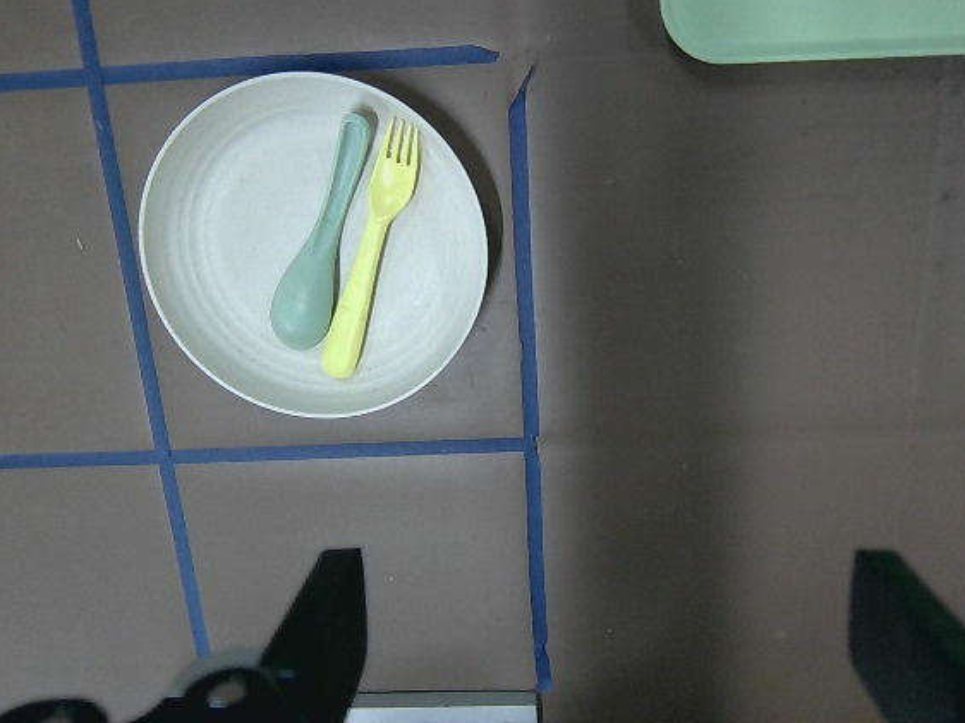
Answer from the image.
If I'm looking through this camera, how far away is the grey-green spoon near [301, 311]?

19.0 inches

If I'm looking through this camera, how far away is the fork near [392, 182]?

18.2 inches

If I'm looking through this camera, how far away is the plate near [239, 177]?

18.6 inches

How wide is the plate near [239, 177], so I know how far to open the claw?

8.1 inches

